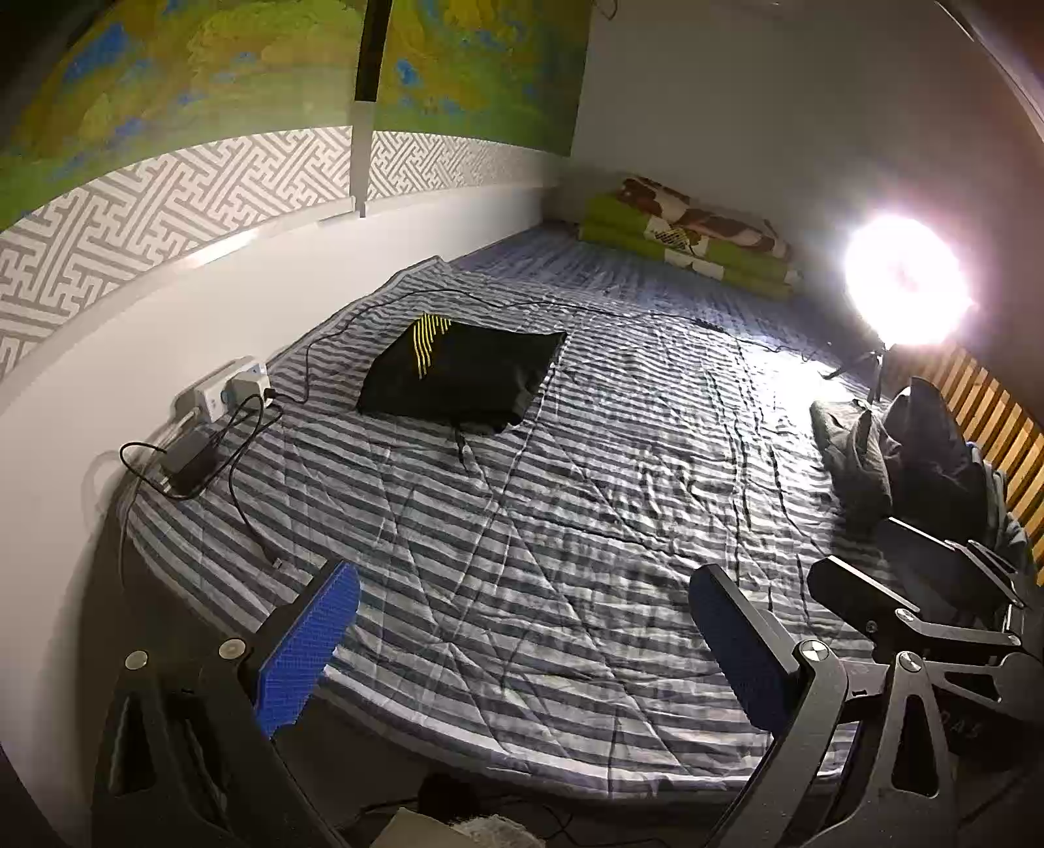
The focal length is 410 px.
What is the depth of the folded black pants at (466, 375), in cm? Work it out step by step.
Actual size ≈ 24.2 cm
Endpoints: (372, 364), (540, 385)
Apparent size = √((540 − 372)² + (385 − 364)²) = 169 px
Distance = focal length × actual size / apparent size = 410 × 24.2 / 169 = 58.7 cm
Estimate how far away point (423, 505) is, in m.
0.410
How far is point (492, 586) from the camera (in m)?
0.349
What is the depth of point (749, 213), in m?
1.471
